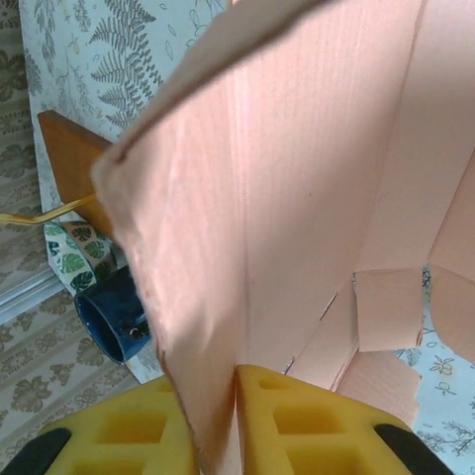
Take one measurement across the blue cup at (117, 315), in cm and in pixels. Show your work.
Physical span ≈ 8.2 cm
Edges: (98, 282), (138, 352)
Apparent span = sqrt((138 - 98)^2 + (352 - 282)^2) = 81 px
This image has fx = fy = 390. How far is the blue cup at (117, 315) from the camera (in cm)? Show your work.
Distance = focal length * physical span / apparent span = 390 * 8.2 / 81 = 39.5 cm
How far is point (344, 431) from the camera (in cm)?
6.2
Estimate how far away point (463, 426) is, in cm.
23.6
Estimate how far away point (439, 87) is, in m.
0.14
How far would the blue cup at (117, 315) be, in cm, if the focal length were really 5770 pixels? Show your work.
Distance = focal length * physical span / apparent span = 5770 * 8.2 / 81 = 584.1 cm
